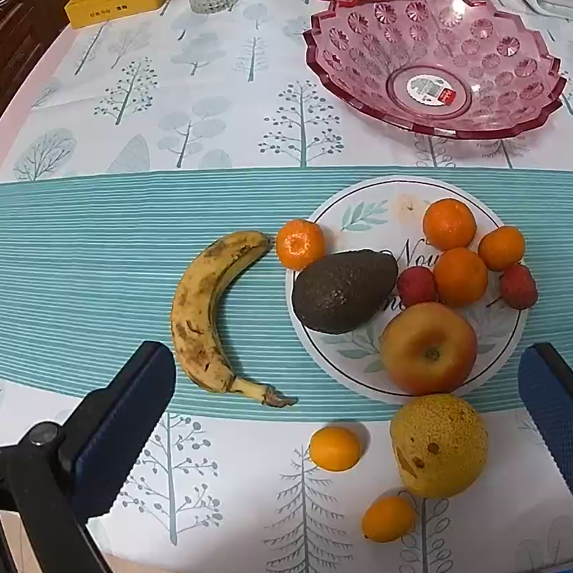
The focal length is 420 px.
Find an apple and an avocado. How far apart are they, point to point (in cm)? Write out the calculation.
Apple: at (429, 349), depth ≈ 26.0 cm
Avocado: at (338, 290), depth ≈ 28.2 cm
Difference across the image ≈ 6.9 cm
Depth difference = 28.2 - 26.0 = 2.2 cm
Total distance = √(difference across the image² + depth difference²) = √(6.9² + 2.2²) = 7.2 cm
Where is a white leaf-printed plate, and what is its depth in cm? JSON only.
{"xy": [376, 214], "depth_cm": 37.2}
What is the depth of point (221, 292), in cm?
31.9
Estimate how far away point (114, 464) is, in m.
0.071
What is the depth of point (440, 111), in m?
0.436
